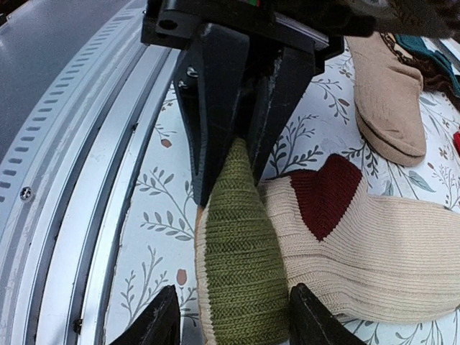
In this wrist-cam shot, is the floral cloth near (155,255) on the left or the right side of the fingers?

I'm going with left.

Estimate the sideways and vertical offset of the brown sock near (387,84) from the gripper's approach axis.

The in-plane displacement from the gripper axis to the brown sock near (387,84) amounts to 6.5 in to the right and 3.1 in up.

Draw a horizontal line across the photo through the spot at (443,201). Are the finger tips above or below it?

The finger tips appear below the spot at (443,201) in the photo.

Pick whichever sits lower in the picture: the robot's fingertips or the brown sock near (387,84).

In the picture, the robot's fingertips appear lower than the brown sock near (387,84).

